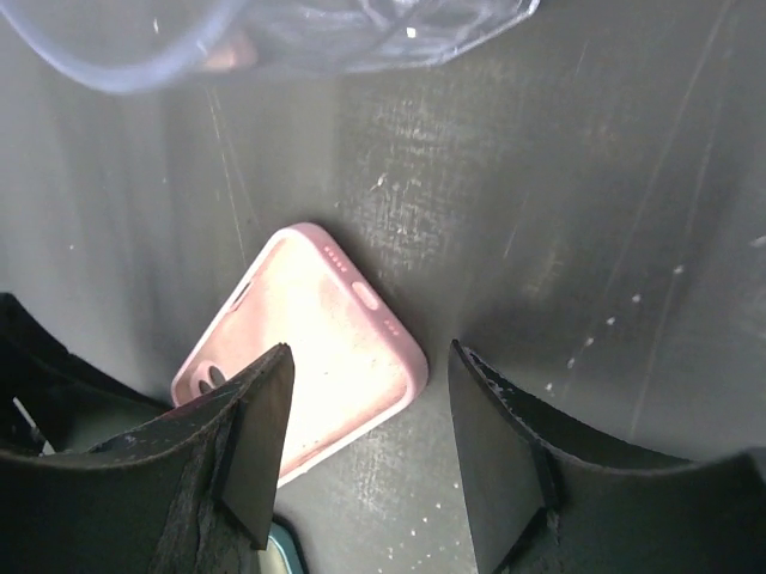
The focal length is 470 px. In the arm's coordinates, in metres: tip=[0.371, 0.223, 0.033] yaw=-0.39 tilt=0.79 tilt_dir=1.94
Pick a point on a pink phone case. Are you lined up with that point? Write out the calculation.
Pink phone case: pixel (304, 298)
Where the gripper would land if lowered vertically: (389, 343)
Gap right in the image: about -0.044 m
Gap up in the image: about 0.005 m
Image right, in the arm's axes = (cos(yaw), sin(yaw)) = (cos(-0.39), sin(-0.39)) = (0.925, -0.380)
Image up, in the arm's axes = (-sin(yaw), cos(yaw)) = (0.380, 0.925)
Move = gap right * image right + gap up * image up = -0.044 * (0.925, -0.380) + 0.005 * (0.380, 0.925) = (-0.039, 0.021) m
Goal = tip + move = (0.371, 0.223) + (-0.039, 0.021) = (0.332, 0.244) m
Length of the move = sqrt((-0.039)^2 + 0.021^2) = 0.044 m
Lined up (within 0.02 m)? 0.044 >= 0.02, so no
